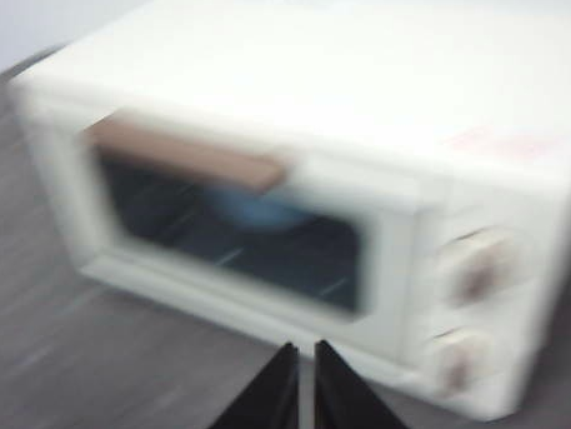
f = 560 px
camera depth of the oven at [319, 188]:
30.8cm
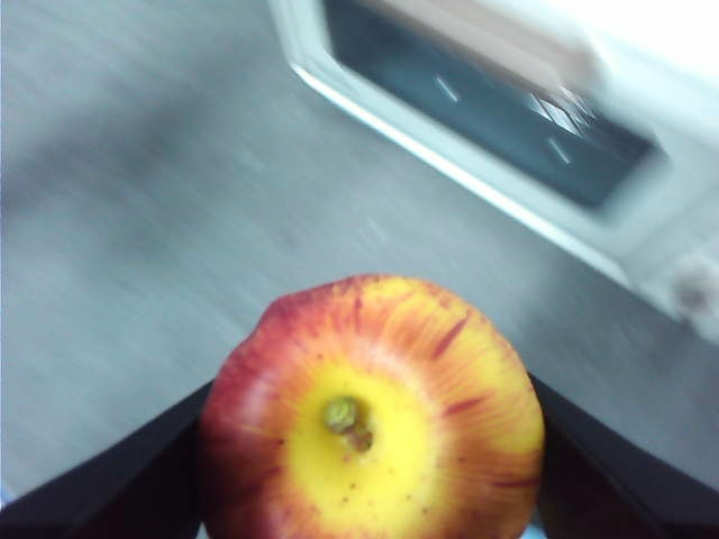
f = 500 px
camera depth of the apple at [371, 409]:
8.7cm
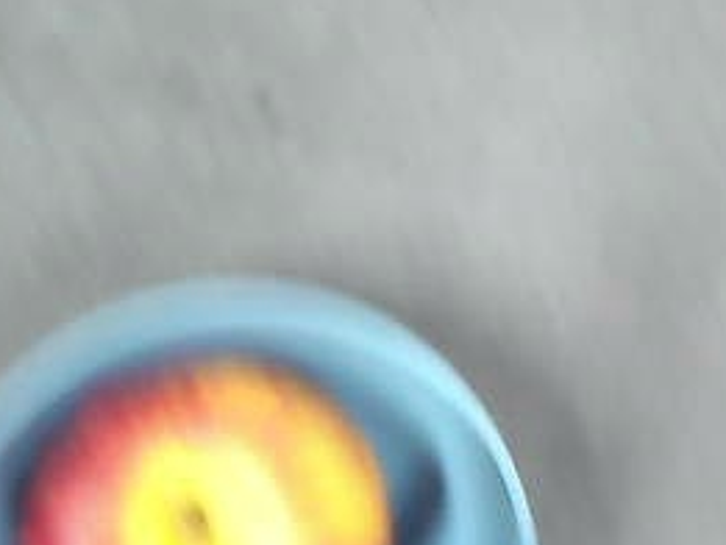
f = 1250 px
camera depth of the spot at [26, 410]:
25.4cm
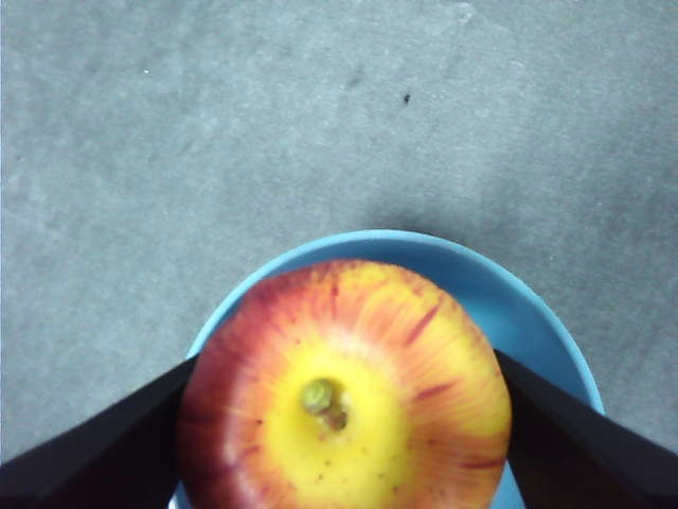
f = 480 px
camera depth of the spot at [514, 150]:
19.8cm
